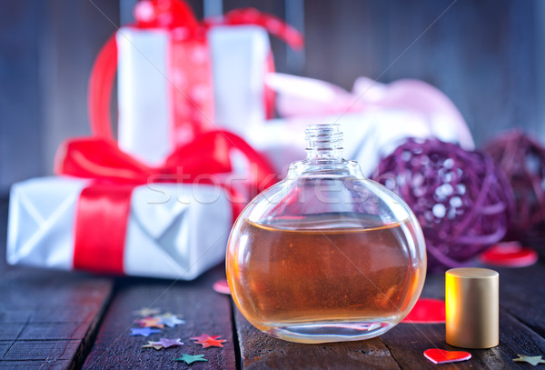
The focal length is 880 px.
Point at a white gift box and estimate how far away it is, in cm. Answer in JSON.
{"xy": [149, 235], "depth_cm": 43.8}
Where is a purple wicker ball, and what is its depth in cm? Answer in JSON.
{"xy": [450, 197], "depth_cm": 42.6}
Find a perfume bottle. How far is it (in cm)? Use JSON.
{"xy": [326, 252], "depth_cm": 33.2}
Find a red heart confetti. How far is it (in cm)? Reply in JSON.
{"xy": [509, 255], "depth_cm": 48.0}
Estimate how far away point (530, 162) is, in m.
0.508
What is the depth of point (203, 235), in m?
0.441
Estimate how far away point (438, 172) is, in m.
0.427
